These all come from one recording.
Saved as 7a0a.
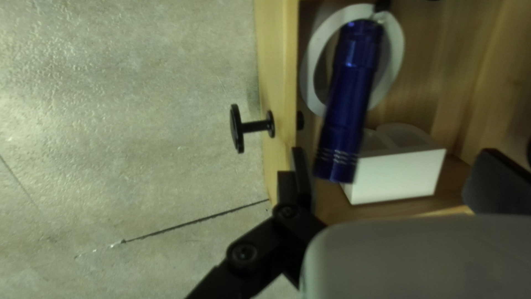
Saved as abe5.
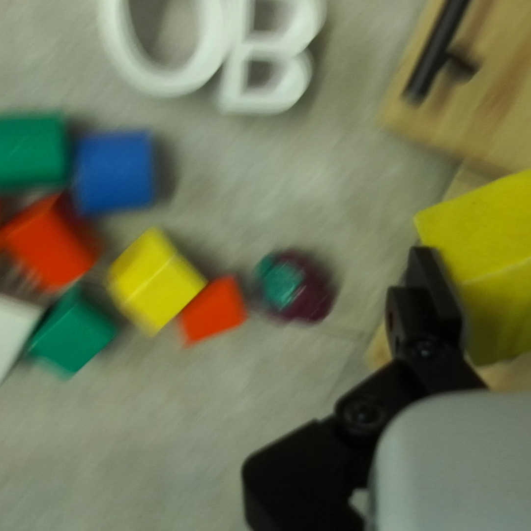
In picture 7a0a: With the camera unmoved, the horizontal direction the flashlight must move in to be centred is left.
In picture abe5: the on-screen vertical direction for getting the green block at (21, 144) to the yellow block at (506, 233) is down
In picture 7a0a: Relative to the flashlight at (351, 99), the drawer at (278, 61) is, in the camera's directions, 3.9cm to the left, 1.6cm up and 1.4cm back.
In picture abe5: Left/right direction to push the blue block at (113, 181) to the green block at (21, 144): left.
